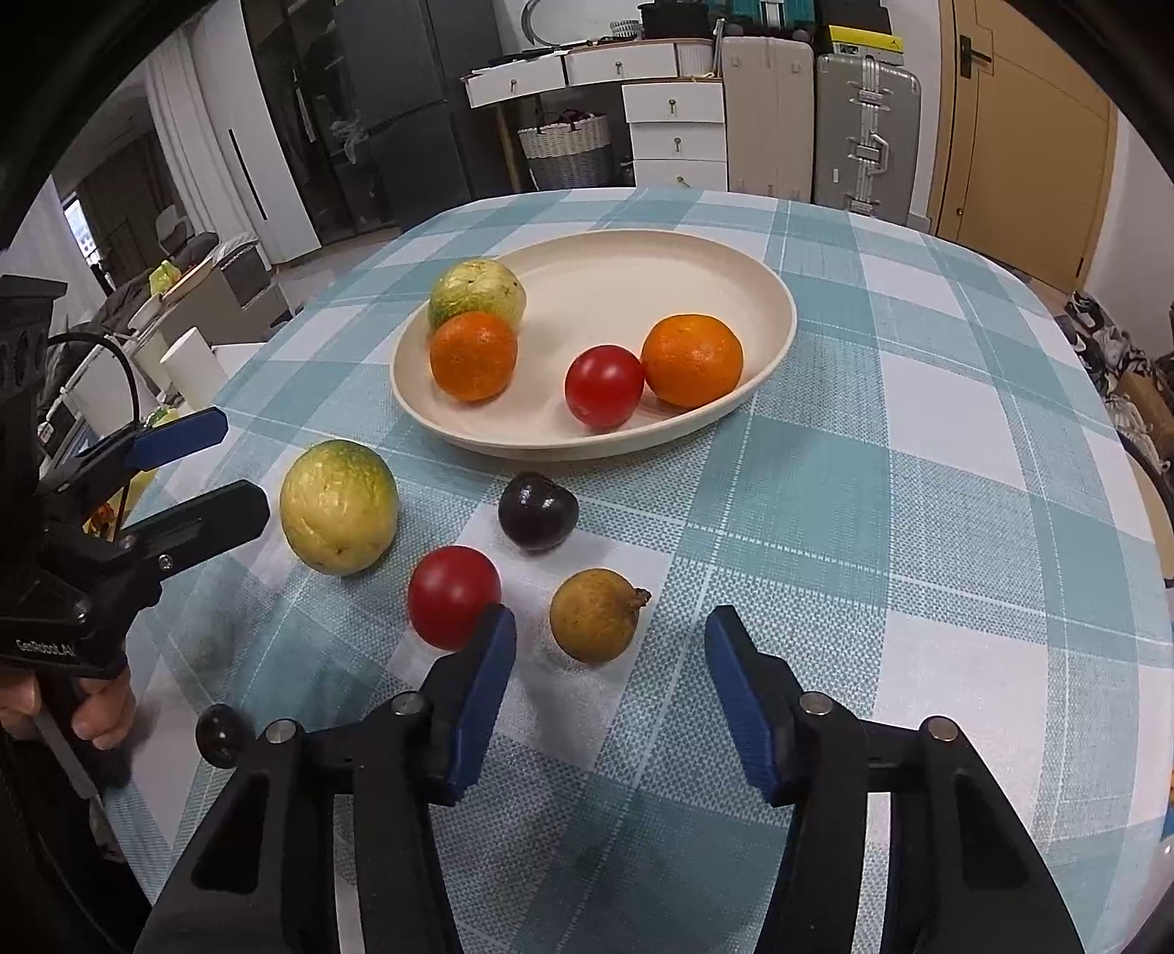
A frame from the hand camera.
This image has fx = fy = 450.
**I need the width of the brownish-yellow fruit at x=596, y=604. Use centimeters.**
About 2.3 cm.

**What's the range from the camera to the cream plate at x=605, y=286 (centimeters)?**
About 24.5 cm.

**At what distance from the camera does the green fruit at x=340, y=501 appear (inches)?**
About 5.0 in.

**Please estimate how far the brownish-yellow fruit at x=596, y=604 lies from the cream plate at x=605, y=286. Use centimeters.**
About 20.4 cm.

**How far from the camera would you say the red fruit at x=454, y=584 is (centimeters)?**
About 12.0 cm.

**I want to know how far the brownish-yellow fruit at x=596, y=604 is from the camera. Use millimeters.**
About 114 mm.

